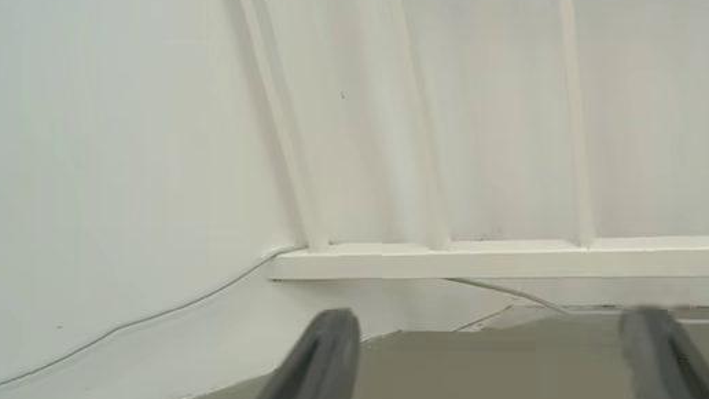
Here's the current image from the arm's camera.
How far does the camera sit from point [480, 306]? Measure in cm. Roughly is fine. It's roughly 109 centimetres from the lens.
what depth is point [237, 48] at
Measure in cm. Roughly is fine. Looks like 95 centimetres.
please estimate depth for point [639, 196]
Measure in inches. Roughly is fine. About 38 inches from the camera.
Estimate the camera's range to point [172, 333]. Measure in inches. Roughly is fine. Close to 39 inches.
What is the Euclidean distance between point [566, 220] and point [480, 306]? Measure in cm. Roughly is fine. approx 20 centimetres
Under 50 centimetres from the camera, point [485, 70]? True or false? false
